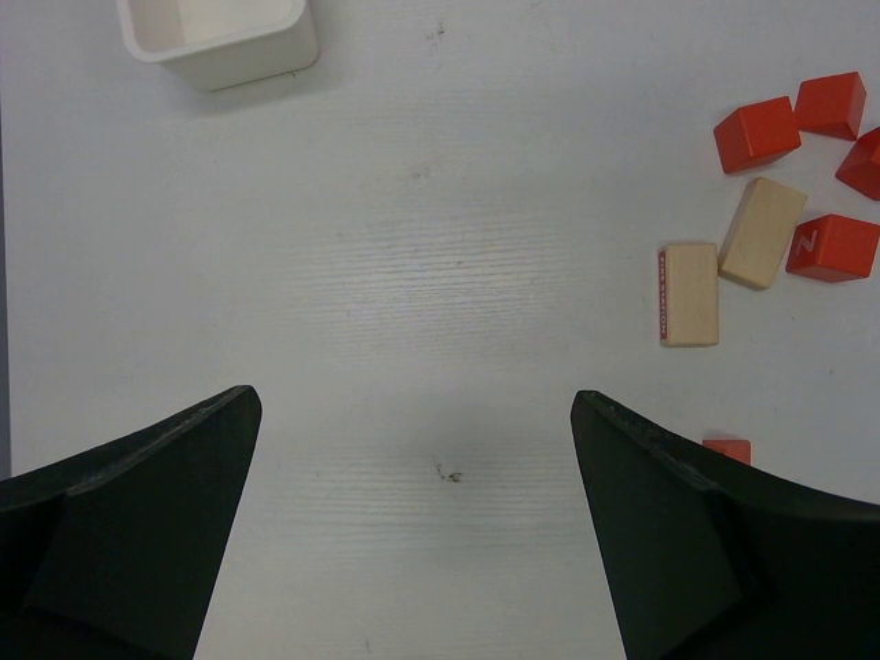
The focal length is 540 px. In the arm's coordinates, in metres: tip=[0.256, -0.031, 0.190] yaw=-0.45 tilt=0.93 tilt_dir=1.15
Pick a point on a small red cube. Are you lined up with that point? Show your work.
Small red cube: pixel (832, 246)
Going straight down, the gripper lands at: (435, 380)
Error right in the picture ≈ 0.219 m
Error up in the picture ≈ 0.076 m
Picture right, in the arm's axes = (cos(yaw), sin(yaw)) = (cos(-0.45), sin(-0.45)) = (0.900, -0.435)
Picture up, in the arm's axes = (-sin(yaw), cos(yaw)) = (0.435, 0.900)
Move = error right × picture right + error up × picture up = 0.219 × (0.900, -0.435) + 0.076 × (0.435, 0.900) = (0.230, -0.027) m
Goal = tip + move = (0.256, -0.031) + (0.230, -0.027) = (0.486, -0.058) m
Distance to move = √(0.230² + (-0.027)²) = 0.232 m
Lined up (within 0.02 m)? 0.232 ≥ 0.02, so no
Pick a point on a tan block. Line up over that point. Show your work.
Tan block: pixel (772, 206)
Going straight down, the gripper lands at: (435, 380)
Error right in the picture ≈ 0.195 m
Error up in the picture ≈ 0.102 m
Picture right, in the arm's axes = (cos(yaw), sin(yaw)) = (cos(-0.45), sin(-0.45)) = (0.900, -0.435)
Picture up, in the arm's axes = (-sin(yaw), cos(yaw)) = (0.435, 0.900)
Move = error right × picture right + error up × picture up = 0.195 × (0.900, -0.435) + 0.102 × (0.435, 0.900) = (0.220, 0.007) m
Goal = tip + move = (0.256, -0.031) + (0.220, 0.007) = (0.476, -0.024) m
Distance to move = √(0.220² + 0.007²) = 0.220 m
Already lined up (within 0.02 m)? 0.220 ≥ 0.02, so no
